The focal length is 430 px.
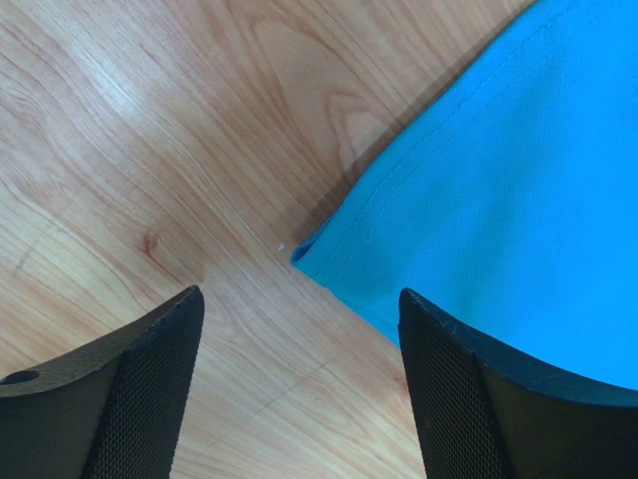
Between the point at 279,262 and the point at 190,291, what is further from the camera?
the point at 279,262

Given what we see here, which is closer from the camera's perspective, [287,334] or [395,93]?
[395,93]

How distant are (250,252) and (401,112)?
7.2cm

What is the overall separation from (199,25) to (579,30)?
12.5 centimetres

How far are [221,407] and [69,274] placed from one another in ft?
0.277

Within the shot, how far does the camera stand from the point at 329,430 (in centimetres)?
20.3

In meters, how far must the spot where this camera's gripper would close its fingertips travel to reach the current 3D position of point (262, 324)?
0.031

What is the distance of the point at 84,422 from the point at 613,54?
7.47 inches

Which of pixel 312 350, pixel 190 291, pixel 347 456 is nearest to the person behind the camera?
pixel 190 291

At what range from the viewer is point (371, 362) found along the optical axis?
190 millimetres

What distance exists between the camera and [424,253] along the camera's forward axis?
0.559 ft

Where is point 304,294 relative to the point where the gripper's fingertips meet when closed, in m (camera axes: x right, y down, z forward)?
(0.001, 0.001, 0.020)

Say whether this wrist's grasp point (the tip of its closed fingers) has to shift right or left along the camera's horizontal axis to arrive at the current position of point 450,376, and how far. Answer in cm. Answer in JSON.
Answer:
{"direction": "right", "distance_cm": 3.7}

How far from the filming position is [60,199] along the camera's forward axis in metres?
0.136

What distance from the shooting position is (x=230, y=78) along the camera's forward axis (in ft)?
0.432

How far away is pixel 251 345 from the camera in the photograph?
6.85 inches

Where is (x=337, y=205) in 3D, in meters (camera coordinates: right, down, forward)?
(0.006, -0.012, 0.157)

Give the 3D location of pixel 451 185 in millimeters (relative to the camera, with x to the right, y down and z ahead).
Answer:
(49, -20, 161)

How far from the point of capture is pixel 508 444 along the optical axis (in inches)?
2.81

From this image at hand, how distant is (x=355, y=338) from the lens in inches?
7.22

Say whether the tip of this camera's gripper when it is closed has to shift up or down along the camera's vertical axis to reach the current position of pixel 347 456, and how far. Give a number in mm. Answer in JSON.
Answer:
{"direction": "down", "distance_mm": 87}

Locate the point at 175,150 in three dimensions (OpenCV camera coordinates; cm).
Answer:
(-4.6, -2.9, 13.7)

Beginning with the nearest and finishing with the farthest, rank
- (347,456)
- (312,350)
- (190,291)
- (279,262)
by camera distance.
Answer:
(190,291), (279,262), (312,350), (347,456)

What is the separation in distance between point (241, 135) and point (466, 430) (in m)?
0.105

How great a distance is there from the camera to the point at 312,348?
0.181m

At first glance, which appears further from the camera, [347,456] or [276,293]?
[347,456]

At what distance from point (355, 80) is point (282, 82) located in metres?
0.024
